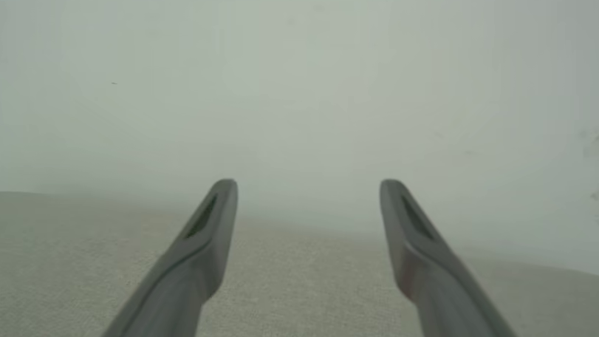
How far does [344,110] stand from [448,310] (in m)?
0.542

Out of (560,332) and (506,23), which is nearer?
(560,332)

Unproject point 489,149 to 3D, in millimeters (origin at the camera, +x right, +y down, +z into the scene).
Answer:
(296, -30, 556)

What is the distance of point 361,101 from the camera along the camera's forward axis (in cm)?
58.1

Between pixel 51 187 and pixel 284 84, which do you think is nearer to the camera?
pixel 284 84

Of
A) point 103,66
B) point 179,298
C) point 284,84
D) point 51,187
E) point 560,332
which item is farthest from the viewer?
point 51,187

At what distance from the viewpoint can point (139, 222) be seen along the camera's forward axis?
1.749 ft

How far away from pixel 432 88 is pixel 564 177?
0.248m

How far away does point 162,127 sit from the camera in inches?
27.88

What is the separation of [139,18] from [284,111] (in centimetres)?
30.1

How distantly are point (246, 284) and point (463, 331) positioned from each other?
0.361m

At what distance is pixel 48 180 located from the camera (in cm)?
87.1

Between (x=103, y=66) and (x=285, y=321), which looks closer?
(x=285, y=321)

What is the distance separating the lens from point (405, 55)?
1.751 ft

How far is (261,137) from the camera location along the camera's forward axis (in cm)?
65.6

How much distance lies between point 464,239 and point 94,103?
2.502 ft

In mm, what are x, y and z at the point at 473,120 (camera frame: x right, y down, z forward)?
(266, -74, 544)

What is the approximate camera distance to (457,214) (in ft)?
2.015

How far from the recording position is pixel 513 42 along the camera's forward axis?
48.7 cm

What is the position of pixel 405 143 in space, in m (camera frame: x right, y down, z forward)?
(0.174, -0.041, 0.589)

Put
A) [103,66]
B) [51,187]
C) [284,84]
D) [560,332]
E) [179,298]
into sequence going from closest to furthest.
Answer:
[179,298] < [560,332] < [284,84] < [103,66] < [51,187]

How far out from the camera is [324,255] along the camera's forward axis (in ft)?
1.487

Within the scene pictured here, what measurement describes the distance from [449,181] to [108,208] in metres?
0.557
